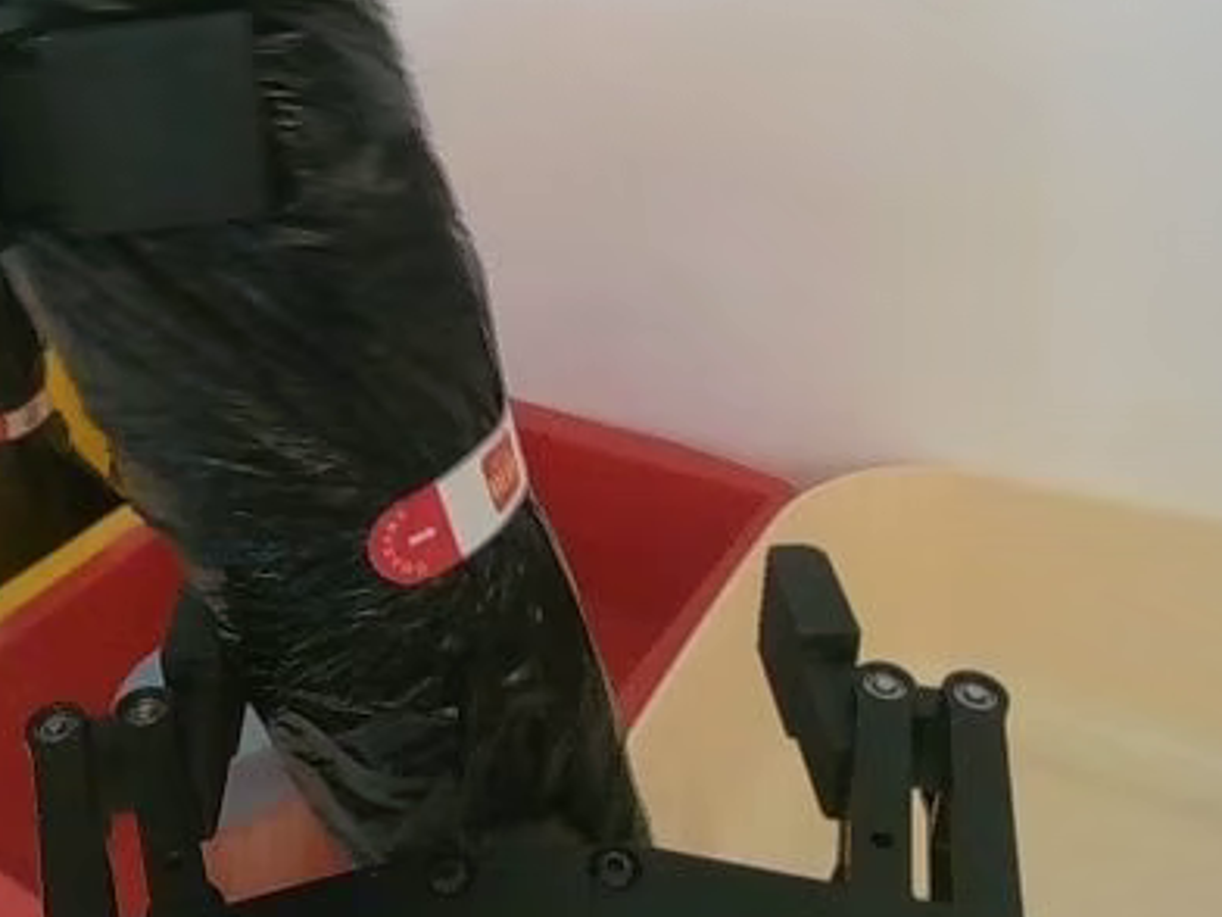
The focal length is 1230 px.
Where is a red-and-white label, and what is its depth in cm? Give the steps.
Location: (434, 528)
Endpoints: (381, 571), (521, 457)
Apparent size = sqrt((521 - 381)**2 + (571 - 457)**2) = 181 px
Real size ~ 2.1 cm
Distance from the camera = focal length * real size / apparent size = 1230 * 2.1 / 181 = 14.3 cm
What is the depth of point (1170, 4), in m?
0.297
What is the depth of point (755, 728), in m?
0.355
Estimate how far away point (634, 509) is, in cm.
41.9
